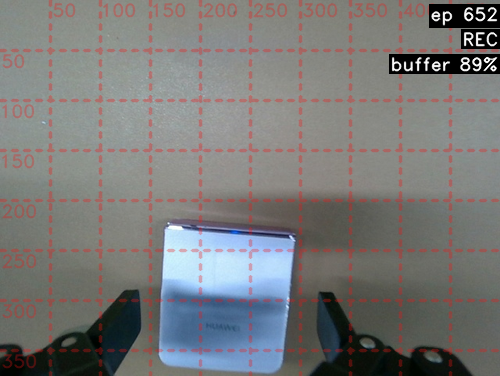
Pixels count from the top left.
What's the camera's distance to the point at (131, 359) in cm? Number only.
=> 20.0
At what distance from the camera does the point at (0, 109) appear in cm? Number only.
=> 18.6
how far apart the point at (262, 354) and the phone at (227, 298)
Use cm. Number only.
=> 4.0
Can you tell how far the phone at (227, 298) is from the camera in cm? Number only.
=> 17.5
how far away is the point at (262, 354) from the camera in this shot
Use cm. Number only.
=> 17.7
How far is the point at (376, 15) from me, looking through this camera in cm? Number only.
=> 17.2
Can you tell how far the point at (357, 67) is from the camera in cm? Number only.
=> 17.5
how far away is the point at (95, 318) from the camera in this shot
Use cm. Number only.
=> 19.7
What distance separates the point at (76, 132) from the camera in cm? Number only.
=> 18.5
